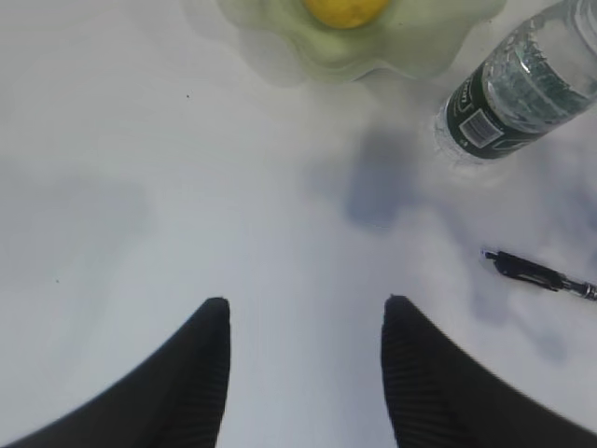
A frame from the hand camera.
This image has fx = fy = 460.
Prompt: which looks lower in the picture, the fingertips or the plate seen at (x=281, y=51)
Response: the fingertips

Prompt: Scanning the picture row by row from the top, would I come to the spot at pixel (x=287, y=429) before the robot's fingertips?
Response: no

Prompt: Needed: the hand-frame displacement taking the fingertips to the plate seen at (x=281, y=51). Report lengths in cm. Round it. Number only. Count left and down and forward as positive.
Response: (2, -6, 28)

